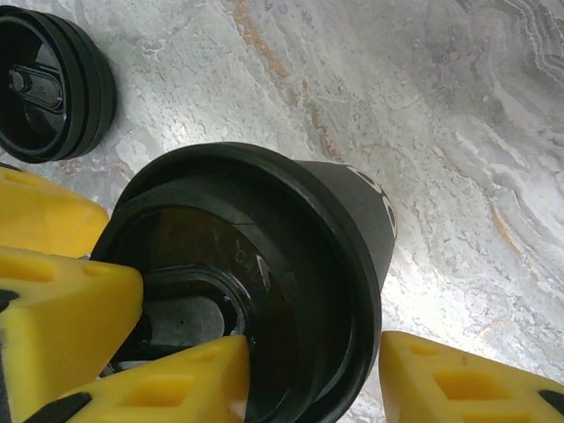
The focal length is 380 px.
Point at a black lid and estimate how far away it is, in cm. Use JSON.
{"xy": [36, 105], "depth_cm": 25.0}
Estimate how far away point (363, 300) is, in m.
0.09
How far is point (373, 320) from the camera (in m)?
0.09
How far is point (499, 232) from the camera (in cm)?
17.7
